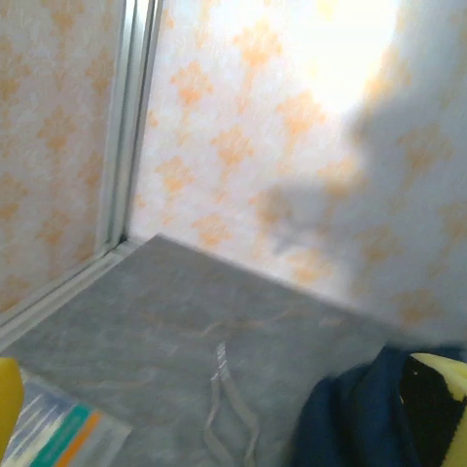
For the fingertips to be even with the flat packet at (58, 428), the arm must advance 121 mm.
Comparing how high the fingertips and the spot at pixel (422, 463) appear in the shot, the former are higher.
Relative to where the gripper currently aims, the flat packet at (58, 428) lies 112 mm left and 182 mm down.
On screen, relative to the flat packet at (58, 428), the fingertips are higher.
